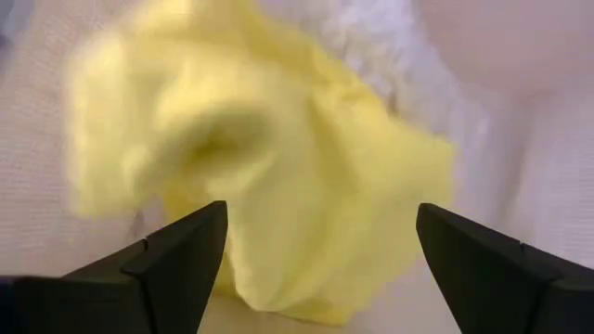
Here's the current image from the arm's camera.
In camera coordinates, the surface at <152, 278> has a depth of 60 millimeters.
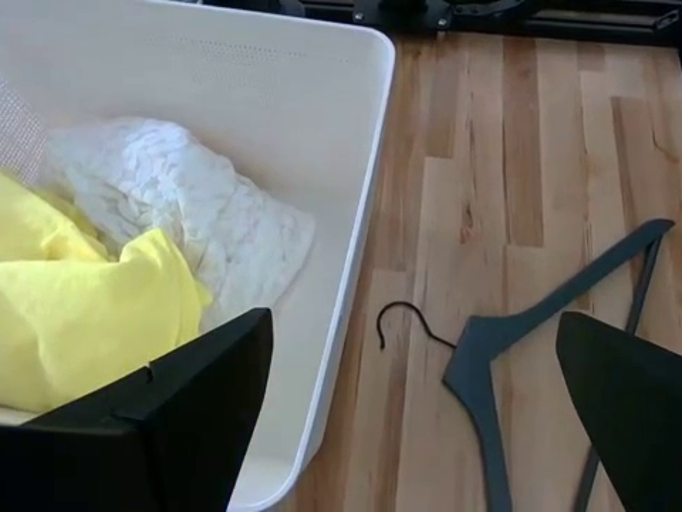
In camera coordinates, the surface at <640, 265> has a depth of 453 millimeters.
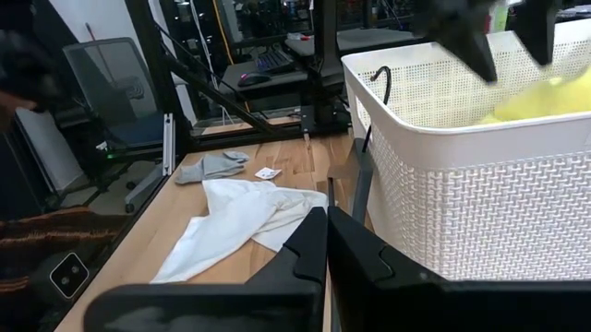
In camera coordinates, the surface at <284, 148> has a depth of 715 millimeters.
